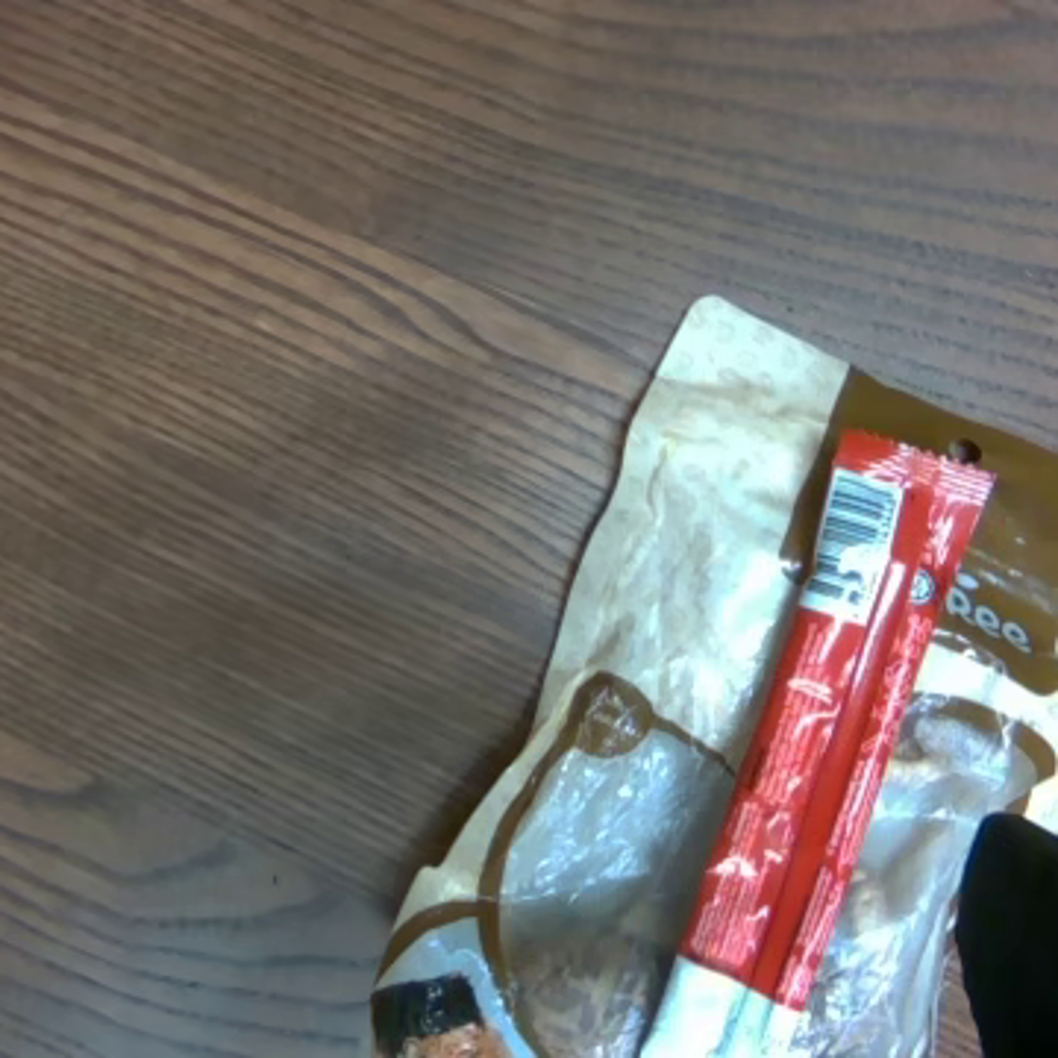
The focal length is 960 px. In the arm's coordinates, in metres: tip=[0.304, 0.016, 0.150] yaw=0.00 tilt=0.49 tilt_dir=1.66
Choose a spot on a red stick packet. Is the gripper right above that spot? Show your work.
Red stick packet: at (906, 498)
Spot straight below the gripper: (466, 679)
Gap right in the image ~ 0.100 m
Gap up in the image ~ 0.047 m
Image right, in the arm's axes = (cos(yaw), sin(yaw)) = (cos(0.00), sin(0.00)) = (1.000, 0.000)
Image up, in the arm's axes = (-sin(yaw), cos(yaw)) = (0.000, 1.000)
Move = gap right * image right + gap up * image up = 0.100 * (1.000, 0.000) + 0.047 * (0.000, 1.000) = (0.100, 0.047) m
Goal = tip + move = (0.304, 0.016) + (0.100, 0.047) = (0.404, 0.063) m
Length of the move = sqrt(0.100**2 + 0.047**2) = 0.110 m
Lined up (within 0.02 m)? 0.110 >= 0.02, so no
